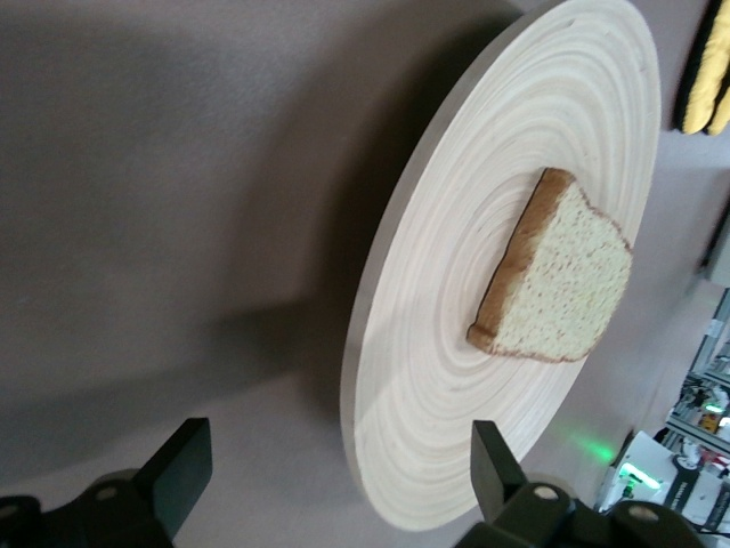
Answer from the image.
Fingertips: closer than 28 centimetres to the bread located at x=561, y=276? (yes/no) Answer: Yes
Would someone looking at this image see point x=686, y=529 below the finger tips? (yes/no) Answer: Yes
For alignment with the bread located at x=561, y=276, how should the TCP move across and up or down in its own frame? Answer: Right by 13.9 centimetres, up by 5.2 centimetres
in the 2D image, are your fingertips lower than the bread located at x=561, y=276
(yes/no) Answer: Yes
